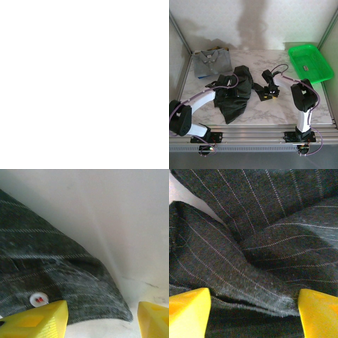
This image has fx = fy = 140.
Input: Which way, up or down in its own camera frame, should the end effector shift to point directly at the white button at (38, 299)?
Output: up
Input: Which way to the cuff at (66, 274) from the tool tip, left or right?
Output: left
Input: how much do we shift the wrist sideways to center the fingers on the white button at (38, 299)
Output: left: 3.9 cm
